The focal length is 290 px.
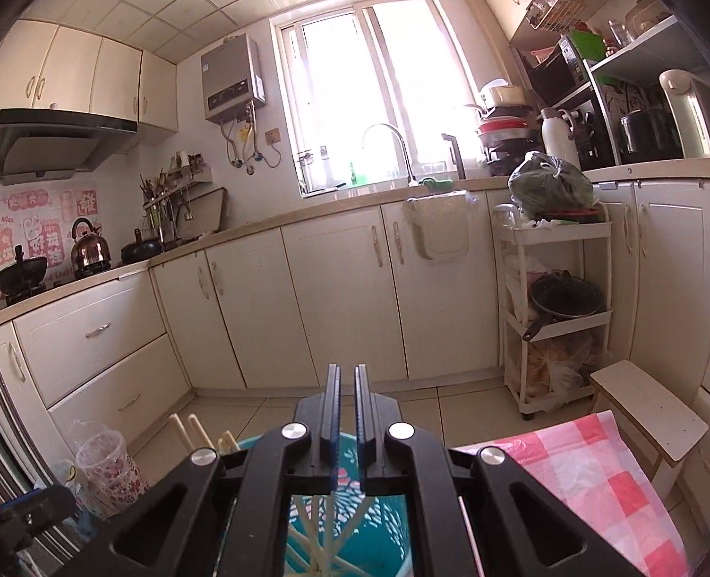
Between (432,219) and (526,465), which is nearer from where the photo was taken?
(526,465)

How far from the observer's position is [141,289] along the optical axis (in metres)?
1.101

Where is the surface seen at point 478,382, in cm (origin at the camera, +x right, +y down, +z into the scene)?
(50.7, 37.6, 106.5)

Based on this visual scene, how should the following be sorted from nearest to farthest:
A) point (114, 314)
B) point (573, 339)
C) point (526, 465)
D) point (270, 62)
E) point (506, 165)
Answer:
point (526, 465) → point (573, 339) → point (114, 314) → point (506, 165) → point (270, 62)

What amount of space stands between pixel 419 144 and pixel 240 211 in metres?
1.092

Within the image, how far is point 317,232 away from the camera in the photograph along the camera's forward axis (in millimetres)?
1016

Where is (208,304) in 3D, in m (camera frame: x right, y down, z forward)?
(-0.646, 0.063, 1.165)

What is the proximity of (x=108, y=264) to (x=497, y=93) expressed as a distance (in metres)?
2.078

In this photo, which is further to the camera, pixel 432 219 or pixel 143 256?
pixel 143 256

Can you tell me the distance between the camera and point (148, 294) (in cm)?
114.8

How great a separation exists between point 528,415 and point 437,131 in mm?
1446

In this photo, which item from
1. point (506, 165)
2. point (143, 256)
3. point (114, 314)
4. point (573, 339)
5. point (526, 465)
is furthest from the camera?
point (143, 256)

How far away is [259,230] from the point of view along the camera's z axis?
1.049 meters

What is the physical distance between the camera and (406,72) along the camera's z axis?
1349 millimetres

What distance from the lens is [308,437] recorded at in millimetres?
75

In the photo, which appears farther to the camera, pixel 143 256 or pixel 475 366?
pixel 143 256

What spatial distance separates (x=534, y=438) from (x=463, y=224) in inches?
26.40

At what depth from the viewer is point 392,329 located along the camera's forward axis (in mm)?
1055

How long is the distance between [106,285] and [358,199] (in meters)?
1.094

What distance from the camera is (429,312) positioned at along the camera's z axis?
101.5cm

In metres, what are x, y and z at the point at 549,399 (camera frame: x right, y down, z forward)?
(0.625, 0.343, 0.725)

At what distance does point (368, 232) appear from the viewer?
3.235 ft

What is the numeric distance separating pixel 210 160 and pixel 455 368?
5.810ft
